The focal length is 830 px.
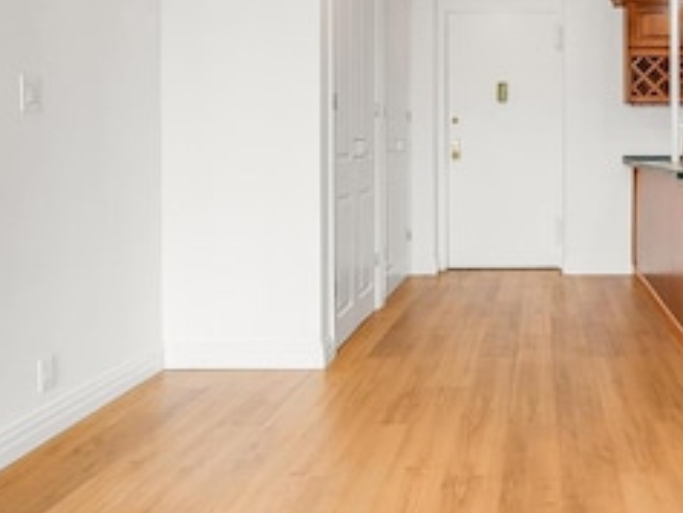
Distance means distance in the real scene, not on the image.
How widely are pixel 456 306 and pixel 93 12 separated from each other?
281 cm

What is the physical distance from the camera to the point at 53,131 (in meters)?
3.28

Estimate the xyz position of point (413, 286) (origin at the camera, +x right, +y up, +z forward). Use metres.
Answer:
(0.56, -0.21, 6.18)

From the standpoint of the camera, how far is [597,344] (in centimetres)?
418

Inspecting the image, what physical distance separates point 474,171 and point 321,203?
9.50ft

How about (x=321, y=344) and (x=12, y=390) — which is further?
(x=321, y=344)

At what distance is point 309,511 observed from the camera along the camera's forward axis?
2.53m

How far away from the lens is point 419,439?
119 inches

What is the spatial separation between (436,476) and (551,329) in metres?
2.10

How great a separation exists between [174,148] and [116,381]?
1023 millimetres

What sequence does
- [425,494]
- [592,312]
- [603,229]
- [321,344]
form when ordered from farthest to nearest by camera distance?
1. [603,229]
2. [592,312]
3. [321,344]
4. [425,494]

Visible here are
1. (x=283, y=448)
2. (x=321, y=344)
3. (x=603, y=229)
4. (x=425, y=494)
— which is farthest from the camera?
(x=603, y=229)

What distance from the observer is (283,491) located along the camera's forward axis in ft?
8.84

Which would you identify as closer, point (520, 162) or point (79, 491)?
point (79, 491)

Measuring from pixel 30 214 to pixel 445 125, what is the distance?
12.9 feet

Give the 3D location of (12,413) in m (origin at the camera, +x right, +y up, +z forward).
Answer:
(-1.00, -0.48, 3.17)

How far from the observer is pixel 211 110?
157 inches

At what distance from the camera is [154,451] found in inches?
124

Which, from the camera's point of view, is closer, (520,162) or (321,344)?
(321,344)

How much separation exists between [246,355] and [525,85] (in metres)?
3.39

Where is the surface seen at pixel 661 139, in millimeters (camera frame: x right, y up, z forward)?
(2467, 887, 6061)

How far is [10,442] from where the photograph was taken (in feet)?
10.3

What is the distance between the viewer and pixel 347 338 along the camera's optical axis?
181 inches
